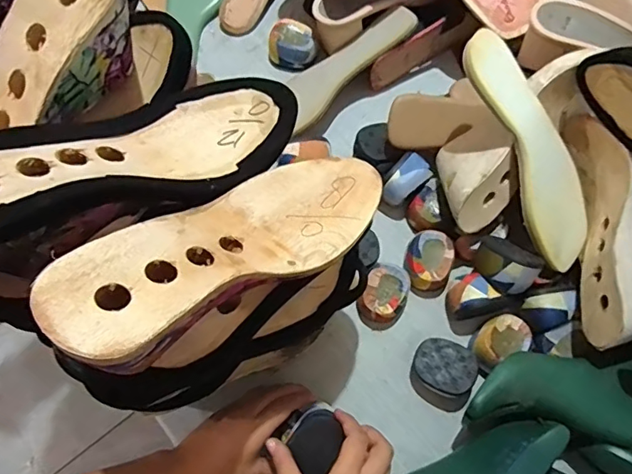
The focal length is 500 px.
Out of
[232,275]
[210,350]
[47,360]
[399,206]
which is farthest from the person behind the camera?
[47,360]

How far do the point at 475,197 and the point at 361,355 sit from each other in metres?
0.201

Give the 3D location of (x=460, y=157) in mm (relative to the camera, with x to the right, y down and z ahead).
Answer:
(147, -81, 527)

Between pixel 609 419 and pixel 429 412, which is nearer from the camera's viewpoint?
pixel 609 419

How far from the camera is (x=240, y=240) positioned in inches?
12.54

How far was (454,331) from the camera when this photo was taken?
54.9 cm

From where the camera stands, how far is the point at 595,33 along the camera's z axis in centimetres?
54.4

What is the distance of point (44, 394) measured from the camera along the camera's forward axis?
1.162 m

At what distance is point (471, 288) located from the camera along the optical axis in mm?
513

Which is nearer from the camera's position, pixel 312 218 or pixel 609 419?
pixel 312 218

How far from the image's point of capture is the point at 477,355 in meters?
0.510

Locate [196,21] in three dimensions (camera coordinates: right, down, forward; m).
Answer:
(-0.159, -0.285, 0.676)

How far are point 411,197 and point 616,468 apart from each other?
0.330 meters

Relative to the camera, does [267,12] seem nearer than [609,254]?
No

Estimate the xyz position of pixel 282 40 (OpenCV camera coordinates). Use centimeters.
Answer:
(-4.3, -24.3, 63.4)

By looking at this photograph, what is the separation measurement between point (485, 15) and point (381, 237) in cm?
27.3

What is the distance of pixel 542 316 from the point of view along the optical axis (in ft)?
1.693

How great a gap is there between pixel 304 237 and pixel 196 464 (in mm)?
227

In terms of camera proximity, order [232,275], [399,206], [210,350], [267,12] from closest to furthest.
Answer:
[232,275] → [210,350] → [399,206] → [267,12]

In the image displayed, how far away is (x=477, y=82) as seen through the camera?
1.533 ft

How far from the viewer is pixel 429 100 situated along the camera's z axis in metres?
0.547

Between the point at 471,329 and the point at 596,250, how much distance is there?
0.144 meters

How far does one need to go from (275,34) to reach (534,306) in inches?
17.26
